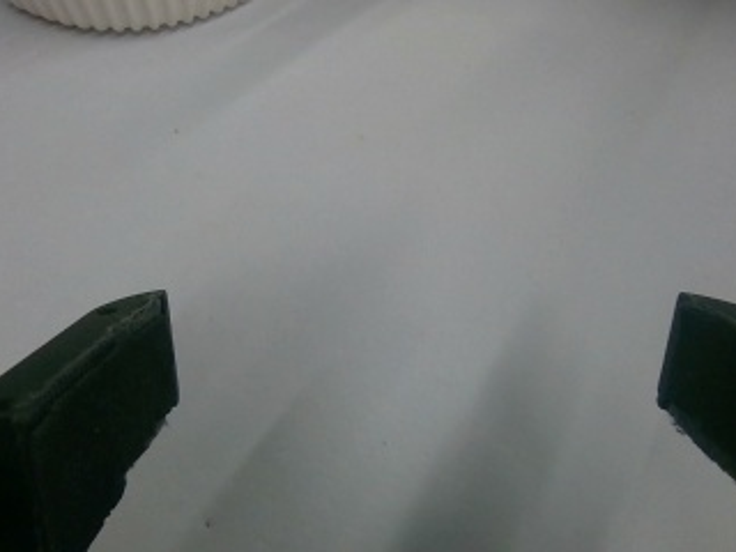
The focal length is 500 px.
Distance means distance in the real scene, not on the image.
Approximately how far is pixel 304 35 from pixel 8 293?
15.8 cm

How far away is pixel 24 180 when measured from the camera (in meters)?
0.166

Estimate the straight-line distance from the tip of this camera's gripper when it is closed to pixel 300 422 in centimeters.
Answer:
4.4

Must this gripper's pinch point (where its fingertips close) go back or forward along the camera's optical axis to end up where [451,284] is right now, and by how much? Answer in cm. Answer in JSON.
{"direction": "forward", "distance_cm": 4.3}

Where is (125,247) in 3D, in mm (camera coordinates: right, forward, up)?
(-75, 155, 9)

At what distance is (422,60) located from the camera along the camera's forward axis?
0.221 m

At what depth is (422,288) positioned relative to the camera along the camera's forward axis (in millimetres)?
155

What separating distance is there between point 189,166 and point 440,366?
4.33 inches

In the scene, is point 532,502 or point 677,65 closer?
point 532,502

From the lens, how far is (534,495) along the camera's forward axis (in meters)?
0.124

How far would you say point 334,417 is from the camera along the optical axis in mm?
131

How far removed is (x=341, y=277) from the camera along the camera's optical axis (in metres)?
0.155

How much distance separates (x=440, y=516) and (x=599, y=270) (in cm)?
9.5

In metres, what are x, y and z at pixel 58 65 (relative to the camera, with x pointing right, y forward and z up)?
(-0.124, 0.199, 0.084)

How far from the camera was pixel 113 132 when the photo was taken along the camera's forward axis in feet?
0.595

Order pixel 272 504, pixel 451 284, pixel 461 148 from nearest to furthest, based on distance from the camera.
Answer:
1. pixel 272 504
2. pixel 451 284
3. pixel 461 148

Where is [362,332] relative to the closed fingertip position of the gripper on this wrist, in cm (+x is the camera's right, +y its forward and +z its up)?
(-1.2, 3.2, -0.9)

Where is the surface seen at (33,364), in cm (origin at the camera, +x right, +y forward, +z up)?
(-4.3, 6.4, -1.1)

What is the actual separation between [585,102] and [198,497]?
209 mm

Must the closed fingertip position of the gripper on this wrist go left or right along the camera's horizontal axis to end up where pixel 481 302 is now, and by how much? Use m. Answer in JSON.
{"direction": "right", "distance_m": 0.025}

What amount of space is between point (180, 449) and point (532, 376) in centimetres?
9.6

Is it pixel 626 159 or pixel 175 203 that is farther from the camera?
pixel 626 159

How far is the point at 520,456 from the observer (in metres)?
0.129

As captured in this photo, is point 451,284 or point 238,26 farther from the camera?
point 238,26

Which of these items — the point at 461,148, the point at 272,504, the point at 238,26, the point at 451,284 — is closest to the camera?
the point at 272,504

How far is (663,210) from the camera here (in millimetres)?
182

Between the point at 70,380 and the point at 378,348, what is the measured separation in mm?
91
